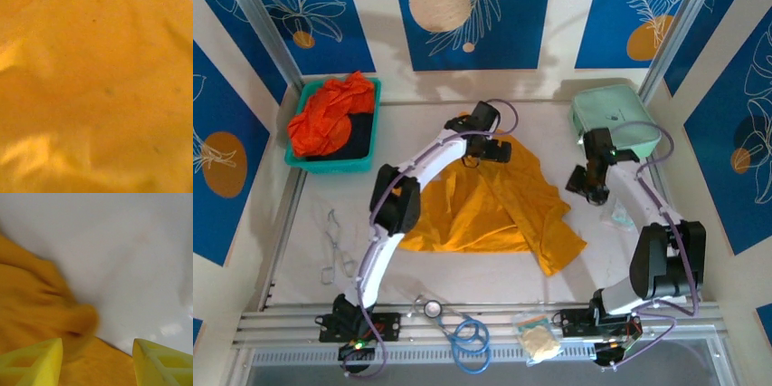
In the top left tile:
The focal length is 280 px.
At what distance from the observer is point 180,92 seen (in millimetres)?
168

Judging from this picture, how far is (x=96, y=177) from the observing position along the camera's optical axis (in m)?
0.15

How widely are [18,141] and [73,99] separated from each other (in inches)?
1.38

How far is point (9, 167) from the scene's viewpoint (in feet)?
0.44

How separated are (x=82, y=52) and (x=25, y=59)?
3.0 centimetres

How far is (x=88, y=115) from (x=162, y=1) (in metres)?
0.08

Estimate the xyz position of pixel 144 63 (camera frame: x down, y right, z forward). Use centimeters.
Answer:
(-1.8, 2.6, 16.2)

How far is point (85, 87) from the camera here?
0.480 ft

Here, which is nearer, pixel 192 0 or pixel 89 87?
pixel 89 87

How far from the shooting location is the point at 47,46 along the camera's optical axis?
0.477 feet

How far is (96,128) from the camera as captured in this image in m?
0.15

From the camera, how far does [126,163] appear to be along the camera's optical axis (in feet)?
0.51

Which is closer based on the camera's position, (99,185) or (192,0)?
(99,185)

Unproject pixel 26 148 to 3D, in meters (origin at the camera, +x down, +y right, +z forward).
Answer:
(0.026, -0.036, 0.138)

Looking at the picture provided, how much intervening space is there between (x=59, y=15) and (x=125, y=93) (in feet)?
0.18

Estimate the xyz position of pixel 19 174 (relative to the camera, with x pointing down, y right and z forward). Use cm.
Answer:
(3.9, -3.9, 13.6)

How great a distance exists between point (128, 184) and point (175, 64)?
0.239 feet

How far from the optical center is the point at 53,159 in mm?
141

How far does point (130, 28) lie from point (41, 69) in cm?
5.6

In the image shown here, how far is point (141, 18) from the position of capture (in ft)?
0.54
